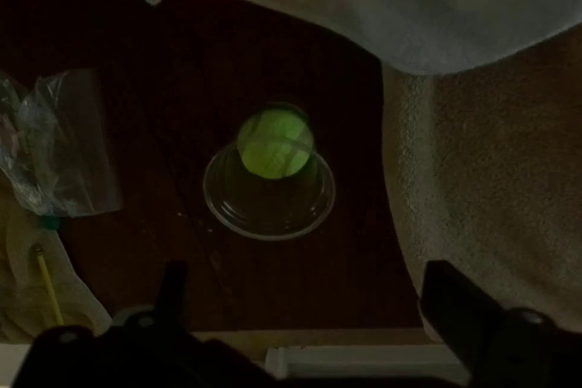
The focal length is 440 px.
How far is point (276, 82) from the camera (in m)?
0.37
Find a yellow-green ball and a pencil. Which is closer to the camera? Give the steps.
Yellow-green ball: pixel (276, 145), depth ≈ 33.7 cm
Pencil: pixel (49, 287), depth ≈ 59.9 cm
Comparison: 33.7 < 59.9
Answer: yellow-green ball
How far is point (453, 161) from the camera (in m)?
0.38
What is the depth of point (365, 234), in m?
0.47
